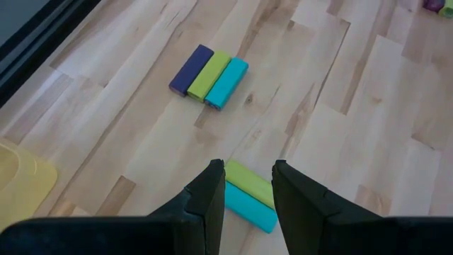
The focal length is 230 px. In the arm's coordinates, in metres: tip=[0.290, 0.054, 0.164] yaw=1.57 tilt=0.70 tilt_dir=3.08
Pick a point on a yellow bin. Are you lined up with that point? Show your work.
Yellow bin: at (27, 173)
Going straight down, the gripper lands at: (229, 195)
Offset right in the image: about -0.205 m
Offset up in the image: about 0.017 m
Image right, in the arm's axes = (cos(yaw), sin(yaw)) = (cos(1.57), sin(1.57)) = (0.001, 1.000)
Image up, in the arm's axes = (-sin(yaw), cos(yaw)) = (-1.000, 0.001)
Move = offset right * image right + offset up * image up = -0.205 * (0.001, 1.000) + 0.017 * (-1.000, 0.001) = (-0.017, -0.205) m
Goal = tip + move = (0.290, 0.054) + (-0.017, -0.205) = (0.273, -0.151) m
Distance to move = sqrt((-0.017)^2 + (-0.205)^2) = 0.206 m
Lined up (within 0.02 m)? 0.206 >= 0.02, so no
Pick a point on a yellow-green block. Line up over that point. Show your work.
Yellow-green block: at (199, 89)
Going straight down, the gripper lands at: (229, 195)
Offset right in the image: about -0.041 m
Offset up in the image: about 0.131 m
Image right, in the arm's axes = (cos(yaw), sin(yaw)) = (cos(1.57), sin(1.57)) = (0.001, 1.000)
Image up, in the arm's axes = (-sin(yaw), cos(yaw)) = (-1.000, 0.001)
Move = offset right * image right + offset up * image up = -0.041 * (0.001, 1.000) + 0.131 * (-1.000, 0.001) = (-0.131, -0.041) m
Goal = tip + move = (0.290, 0.054) + (-0.131, -0.041) = (0.159, 0.013) m
Distance to move = sqrt((-0.131)^2 + (-0.041)^2) = 0.137 m
Lined up before the move (within 0.02 m)? 0.137 >= 0.02, so no
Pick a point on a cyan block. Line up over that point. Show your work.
Cyan block: at (230, 78)
Going straight down, the gripper lands at: (229, 195)
Offset right in the image: about 0.000 m
Offset up in the image: about 0.149 m
Image right, in the arm's axes = (cos(yaw), sin(yaw)) = (cos(1.57), sin(1.57)) = (0.001, 1.000)
Image up, in the arm's axes = (-sin(yaw), cos(yaw)) = (-1.000, 0.001)
Move = offset right * image right + offset up * image up = 0.000 * (0.001, 1.000) + 0.149 * (-1.000, 0.001) = (-0.149, 0.000) m
Goal = tip + move = (0.290, 0.054) + (-0.149, 0.000) = (0.141, 0.054) m
Distance to move = sqrt((-0.149)^2 + 0.000^2) = 0.149 m
Lined up before the move (within 0.02 m)? 0.149 >= 0.02, so no
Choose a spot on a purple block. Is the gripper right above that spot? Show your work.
Purple block: at (191, 69)
Going straight down, the gripper lands at: (229, 195)
Offset right in the image: about -0.052 m
Offset up in the image: about 0.161 m
Image right, in the arm's axes = (cos(yaw), sin(yaw)) = (cos(1.57), sin(1.57)) = (0.001, 1.000)
Image up, in the arm's axes = (-sin(yaw), cos(yaw)) = (-1.000, 0.001)
Move = offset right * image right + offset up * image up = -0.052 * (0.001, 1.000) + 0.161 * (-1.000, 0.001) = (-0.161, -0.052) m
Goal = tip + move = (0.290, 0.054) + (-0.161, -0.052) = (0.129, 0.002) m
Distance to move = sqrt((-0.161)^2 + (-0.052)^2) = 0.169 m
Lined up (within 0.02 m)? 0.169 >= 0.02, so no
